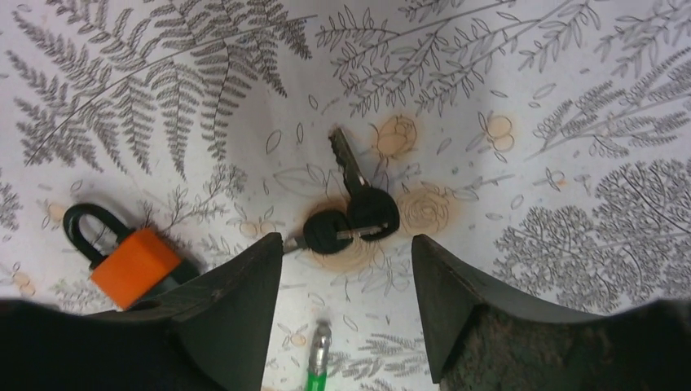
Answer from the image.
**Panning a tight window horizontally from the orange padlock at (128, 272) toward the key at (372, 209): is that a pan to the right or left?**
right

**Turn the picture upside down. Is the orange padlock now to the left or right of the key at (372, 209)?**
right

